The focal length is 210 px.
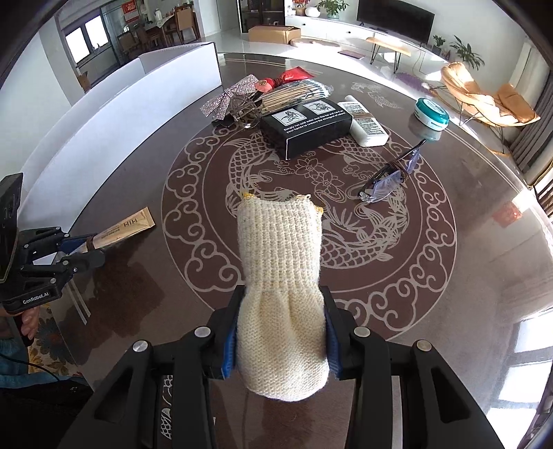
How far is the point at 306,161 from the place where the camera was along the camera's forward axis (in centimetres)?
24.1

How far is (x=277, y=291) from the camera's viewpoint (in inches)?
3.78

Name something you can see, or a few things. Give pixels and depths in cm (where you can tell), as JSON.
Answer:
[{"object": "teal round tin", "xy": [432, 111], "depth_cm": 25.8}, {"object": "tinted glasses", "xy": [390, 176]}, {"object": "cream knitted glove", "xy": [280, 263], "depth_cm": 10.2}]

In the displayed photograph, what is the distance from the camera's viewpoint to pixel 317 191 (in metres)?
0.22

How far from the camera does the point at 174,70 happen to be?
0.23 meters

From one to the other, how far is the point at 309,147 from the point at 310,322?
0.702 feet

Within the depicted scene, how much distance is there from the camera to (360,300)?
173mm

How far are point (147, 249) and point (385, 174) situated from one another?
28.4 cm

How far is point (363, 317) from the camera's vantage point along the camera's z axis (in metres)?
0.17

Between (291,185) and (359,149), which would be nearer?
(291,185)

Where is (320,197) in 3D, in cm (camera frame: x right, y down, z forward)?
(4.3, -4.2, 21.8)

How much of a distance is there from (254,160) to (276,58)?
1.344 feet

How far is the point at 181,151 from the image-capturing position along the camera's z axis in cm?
25.8

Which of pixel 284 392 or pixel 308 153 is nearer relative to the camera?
pixel 284 392

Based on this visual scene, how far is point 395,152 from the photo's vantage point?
0.820ft

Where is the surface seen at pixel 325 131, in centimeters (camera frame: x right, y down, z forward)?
(5.5, -12.7, 23.1)

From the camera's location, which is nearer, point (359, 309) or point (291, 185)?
point (359, 309)

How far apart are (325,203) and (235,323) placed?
16.3 centimetres
